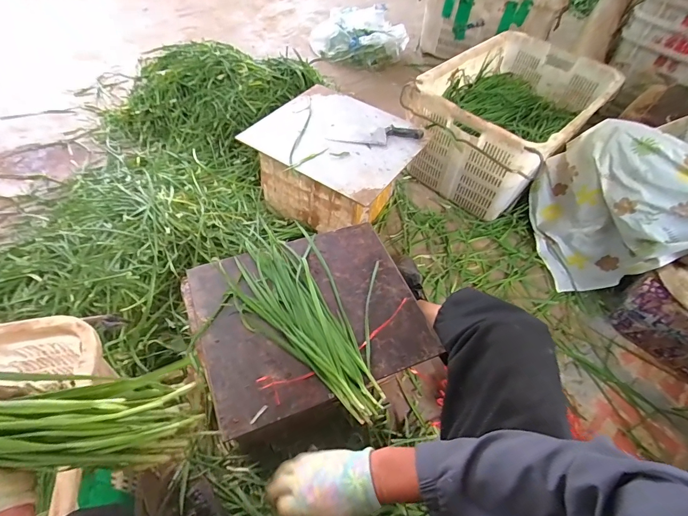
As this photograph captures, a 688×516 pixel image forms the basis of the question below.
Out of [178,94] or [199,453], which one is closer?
[199,453]

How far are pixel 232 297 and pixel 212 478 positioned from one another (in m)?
0.408

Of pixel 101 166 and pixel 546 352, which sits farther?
pixel 101 166

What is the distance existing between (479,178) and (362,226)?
1.607ft

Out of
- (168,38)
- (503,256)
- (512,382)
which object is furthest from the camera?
(168,38)

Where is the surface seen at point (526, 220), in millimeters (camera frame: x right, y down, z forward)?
(632, -130, 1269)

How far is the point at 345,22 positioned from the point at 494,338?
1.745m

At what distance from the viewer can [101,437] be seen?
34.6 centimetres

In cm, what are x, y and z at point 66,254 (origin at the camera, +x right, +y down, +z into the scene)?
(-76.9, -1.0, 101.8)

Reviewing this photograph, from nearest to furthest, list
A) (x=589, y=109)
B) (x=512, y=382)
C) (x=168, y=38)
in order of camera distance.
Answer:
1. (x=512, y=382)
2. (x=589, y=109)
3. (x=168, y=38)

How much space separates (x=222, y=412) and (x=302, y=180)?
2.136 ft

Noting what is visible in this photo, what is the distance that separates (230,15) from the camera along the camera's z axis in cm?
222.8

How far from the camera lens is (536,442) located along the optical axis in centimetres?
42.6

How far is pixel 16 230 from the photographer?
3.847 feet

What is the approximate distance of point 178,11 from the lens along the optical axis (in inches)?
86.59

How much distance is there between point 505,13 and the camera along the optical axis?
1.566m

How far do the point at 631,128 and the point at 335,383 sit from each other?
91.6 cm

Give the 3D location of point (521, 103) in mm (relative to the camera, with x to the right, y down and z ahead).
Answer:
(612, -533, 1266)

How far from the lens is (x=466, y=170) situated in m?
1.176

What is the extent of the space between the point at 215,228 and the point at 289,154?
0.336 metres

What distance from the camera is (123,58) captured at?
186.1 centimetres

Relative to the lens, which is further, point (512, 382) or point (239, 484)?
point (239, 484)

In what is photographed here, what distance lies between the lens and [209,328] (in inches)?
28.58
